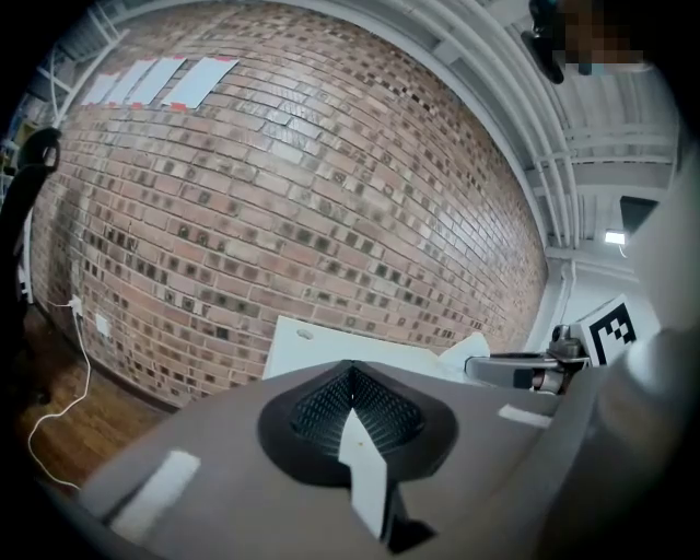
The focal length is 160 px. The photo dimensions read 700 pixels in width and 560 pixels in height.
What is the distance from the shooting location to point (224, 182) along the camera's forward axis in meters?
0.41

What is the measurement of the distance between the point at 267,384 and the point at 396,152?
805mm

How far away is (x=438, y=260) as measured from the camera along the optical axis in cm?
74.6

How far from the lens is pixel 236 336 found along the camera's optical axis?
1.669 ft

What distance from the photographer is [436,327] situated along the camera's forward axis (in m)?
0.84

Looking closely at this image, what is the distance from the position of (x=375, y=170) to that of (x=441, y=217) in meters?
0.39

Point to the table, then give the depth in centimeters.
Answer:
(327, 343), 49.5 centimeters

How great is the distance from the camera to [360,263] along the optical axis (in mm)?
614

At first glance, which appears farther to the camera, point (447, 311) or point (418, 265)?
point (447, 311)

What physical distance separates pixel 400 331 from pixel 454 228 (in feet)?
1.97

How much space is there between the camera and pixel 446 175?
0.68 meters

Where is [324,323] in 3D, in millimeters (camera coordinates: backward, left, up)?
(-613, 94, -168)

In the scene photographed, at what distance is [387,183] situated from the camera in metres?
0.59

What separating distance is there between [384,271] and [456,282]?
1.613 feet

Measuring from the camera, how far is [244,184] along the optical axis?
0.43 meters

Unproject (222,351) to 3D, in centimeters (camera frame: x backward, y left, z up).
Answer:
(-49.7, 47.2, -27.1)

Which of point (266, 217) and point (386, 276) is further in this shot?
point (386, 276)

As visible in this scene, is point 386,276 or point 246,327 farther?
point 386,276
